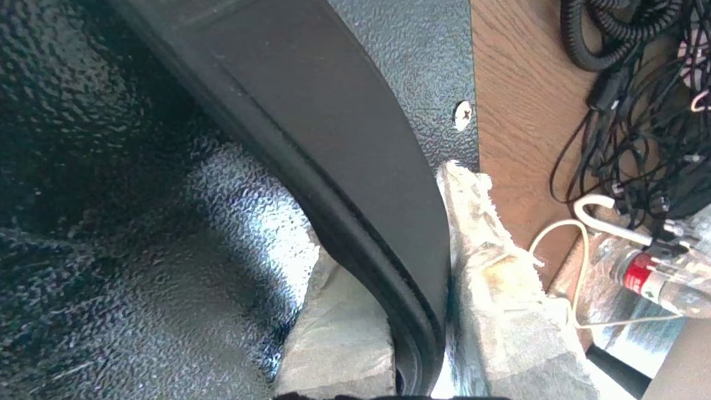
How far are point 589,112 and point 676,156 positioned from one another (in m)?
0.239

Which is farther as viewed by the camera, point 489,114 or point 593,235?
point 593,235

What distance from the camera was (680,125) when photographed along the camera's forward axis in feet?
2.268

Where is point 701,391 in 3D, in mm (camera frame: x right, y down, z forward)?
(515, 284, 645)

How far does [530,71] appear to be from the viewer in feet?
1.723

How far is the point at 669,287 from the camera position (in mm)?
638

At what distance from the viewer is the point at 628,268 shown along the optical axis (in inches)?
27.08

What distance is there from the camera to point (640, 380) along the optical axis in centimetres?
76.8

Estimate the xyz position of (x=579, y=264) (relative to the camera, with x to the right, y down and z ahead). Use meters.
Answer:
(0.365, 0.105, 0.721)

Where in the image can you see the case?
(90, 231)

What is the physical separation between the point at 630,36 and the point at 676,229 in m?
0.256

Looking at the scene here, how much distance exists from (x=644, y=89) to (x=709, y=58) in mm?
87

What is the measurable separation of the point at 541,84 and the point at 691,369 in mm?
503

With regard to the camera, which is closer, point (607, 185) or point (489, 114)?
point (489, 114)

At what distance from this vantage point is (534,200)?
61.9cm

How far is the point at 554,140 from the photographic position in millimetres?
595

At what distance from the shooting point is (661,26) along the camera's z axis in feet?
1.774

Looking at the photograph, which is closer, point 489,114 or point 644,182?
point 489,114
